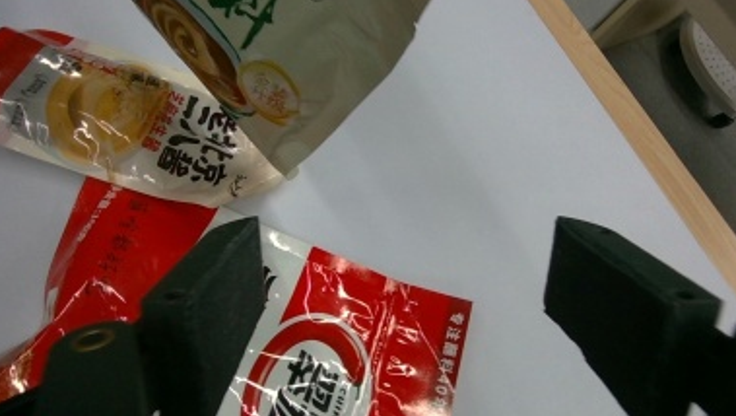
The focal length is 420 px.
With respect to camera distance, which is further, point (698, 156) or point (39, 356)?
point (698, 156)

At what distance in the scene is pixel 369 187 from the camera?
282mm

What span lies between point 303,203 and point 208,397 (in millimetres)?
198

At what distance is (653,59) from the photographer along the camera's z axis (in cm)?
159.3

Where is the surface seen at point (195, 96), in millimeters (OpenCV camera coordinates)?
(-107, -69, 262)

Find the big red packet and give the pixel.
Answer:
[251,362]

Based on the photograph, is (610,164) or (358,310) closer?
(358,310)

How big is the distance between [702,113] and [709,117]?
0.105 ft

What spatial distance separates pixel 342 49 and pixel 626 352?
0.426 ft

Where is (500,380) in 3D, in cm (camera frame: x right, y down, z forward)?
(8.2, 10.6, 25.8)

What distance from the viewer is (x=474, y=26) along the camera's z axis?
1.252ft

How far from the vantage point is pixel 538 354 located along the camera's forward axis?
10.76 inches

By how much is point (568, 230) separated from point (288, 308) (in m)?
0.172

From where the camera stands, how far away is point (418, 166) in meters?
0.301

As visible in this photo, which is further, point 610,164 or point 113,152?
point 610,164

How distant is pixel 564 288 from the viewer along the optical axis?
0.093 meters

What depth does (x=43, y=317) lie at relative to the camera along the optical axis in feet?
0.634

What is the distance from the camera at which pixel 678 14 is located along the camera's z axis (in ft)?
5.367
